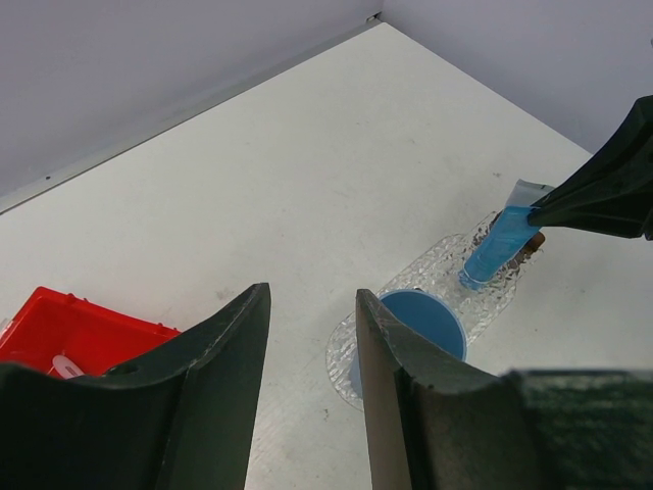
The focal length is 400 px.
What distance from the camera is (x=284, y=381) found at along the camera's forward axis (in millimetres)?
421

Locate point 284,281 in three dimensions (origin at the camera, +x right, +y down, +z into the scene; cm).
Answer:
(-4.8, 3.8, 48.1)

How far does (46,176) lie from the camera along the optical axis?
52.7 centimetres

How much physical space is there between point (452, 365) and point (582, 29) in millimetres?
755

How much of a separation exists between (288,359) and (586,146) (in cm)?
65.3

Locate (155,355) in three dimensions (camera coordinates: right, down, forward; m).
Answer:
(-0.035, 0.022, 0.083)

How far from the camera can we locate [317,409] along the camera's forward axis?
41.1 cm

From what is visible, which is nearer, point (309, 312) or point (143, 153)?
point (309, 312)

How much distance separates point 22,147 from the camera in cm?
49.2

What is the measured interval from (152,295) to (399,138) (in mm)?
429

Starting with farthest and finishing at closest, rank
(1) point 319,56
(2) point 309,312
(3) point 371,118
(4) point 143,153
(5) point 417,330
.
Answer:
(1) point 319,56, (3) point 371,118, (4) point 143,153, (2) point 309,312, (5) point 417,330

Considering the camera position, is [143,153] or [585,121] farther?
[585,121]

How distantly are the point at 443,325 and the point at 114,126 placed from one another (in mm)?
521

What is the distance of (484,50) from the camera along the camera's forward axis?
2.425 feet

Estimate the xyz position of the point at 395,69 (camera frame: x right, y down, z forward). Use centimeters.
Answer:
(12.9, -32.7, 72.8)

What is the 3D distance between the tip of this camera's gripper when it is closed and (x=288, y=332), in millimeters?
312

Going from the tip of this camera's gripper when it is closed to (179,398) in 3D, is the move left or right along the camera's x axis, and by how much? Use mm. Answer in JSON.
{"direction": "left", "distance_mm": 17}

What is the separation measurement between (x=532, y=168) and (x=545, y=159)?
3.9 centimetres

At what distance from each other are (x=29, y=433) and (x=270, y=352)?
41.2 centimetres

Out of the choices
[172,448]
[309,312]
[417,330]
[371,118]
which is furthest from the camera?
[371,118]

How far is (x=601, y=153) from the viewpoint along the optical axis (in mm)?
291

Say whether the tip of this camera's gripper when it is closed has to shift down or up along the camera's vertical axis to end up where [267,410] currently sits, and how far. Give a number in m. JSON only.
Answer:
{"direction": "down", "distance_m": 0.146}

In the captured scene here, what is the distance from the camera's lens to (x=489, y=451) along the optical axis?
3.7 cm

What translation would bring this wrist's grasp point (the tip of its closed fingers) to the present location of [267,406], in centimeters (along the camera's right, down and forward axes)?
(-5.3, 14.3, 25.7)

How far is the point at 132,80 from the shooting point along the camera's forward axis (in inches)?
21.38

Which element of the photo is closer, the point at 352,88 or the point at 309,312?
the point at 309,312

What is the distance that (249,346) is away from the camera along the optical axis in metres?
0.113
